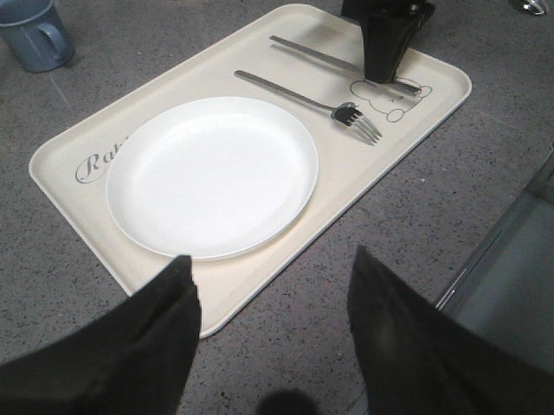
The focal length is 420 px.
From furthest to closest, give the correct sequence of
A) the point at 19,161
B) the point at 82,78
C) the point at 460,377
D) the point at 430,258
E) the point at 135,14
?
the point at 135,14 > the point at 82,78 > the point at 19,161 > the point at 430,258 > the point at 460,377

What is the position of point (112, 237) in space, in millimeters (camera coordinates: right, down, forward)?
(-137, 41, 355)

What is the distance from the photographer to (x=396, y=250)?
1.071 feet

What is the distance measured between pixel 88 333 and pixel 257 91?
0.404m

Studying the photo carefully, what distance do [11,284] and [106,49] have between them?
1.058ft

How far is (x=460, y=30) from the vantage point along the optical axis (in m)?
0.492

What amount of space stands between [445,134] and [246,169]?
18.7 cm

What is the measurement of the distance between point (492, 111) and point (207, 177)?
0.277 m

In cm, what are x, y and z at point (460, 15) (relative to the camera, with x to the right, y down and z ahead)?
(21.7, -20.6, 51.0)

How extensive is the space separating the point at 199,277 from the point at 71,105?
275mm

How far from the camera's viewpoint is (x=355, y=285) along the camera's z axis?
11.8 cm

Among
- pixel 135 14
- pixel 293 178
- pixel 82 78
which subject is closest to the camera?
pixel 293 178

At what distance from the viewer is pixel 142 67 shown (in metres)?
0.509

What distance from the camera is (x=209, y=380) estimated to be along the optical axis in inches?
10.98

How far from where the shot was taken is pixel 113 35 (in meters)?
0.560

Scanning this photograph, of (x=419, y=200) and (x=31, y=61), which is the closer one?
(x=419, y=200)

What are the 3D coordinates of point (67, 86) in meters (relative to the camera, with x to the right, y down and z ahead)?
(-0.245, -0.119, 0.497)

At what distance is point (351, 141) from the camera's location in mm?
398

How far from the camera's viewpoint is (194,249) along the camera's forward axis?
0.336 meters

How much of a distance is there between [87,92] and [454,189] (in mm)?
402

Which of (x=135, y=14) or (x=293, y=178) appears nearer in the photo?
(x=293, y=178)

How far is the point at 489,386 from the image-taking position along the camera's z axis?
0.064 metres

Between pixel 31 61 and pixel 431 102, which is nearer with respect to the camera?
pixel 431 102
